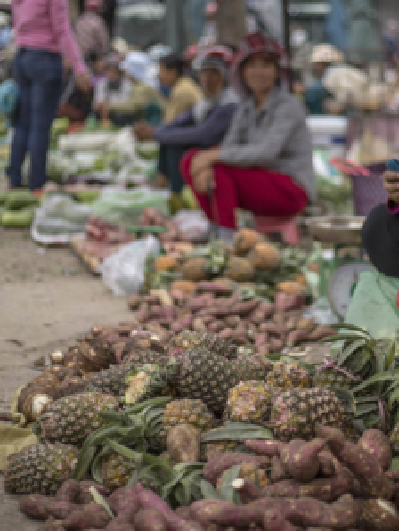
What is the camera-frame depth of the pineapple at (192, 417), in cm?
212.9
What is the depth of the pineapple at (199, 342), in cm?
252.9
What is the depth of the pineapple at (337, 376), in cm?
225.2
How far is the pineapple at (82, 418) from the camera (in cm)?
216.0
